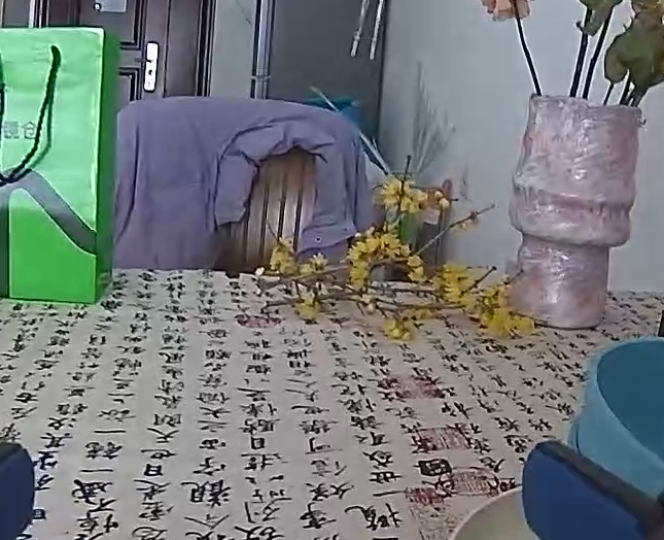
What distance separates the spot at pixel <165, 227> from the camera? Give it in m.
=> 1.359 m.
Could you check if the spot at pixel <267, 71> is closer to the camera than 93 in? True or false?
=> false
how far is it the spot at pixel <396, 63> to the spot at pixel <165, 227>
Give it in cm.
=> Approximately 194.2 cm.
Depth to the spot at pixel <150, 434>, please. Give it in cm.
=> The camera is 48.5 cm from the spot at pixel <150, 434>.
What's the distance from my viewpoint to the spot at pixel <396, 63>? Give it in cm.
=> That's 305.3 cm.
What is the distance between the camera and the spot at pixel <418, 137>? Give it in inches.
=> It's roughly 107.8 in from the lens.
